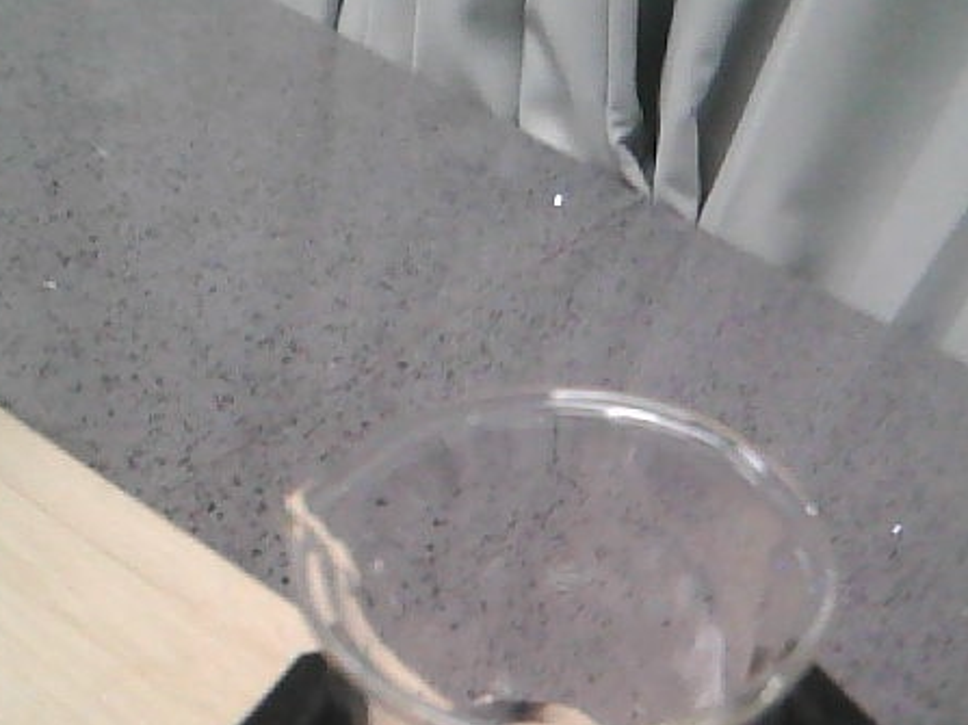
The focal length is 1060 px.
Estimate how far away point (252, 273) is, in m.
0.385
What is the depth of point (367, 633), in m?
0.117
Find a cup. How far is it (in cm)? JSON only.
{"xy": [568, 589], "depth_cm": 12.9}
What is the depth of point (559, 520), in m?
0.126
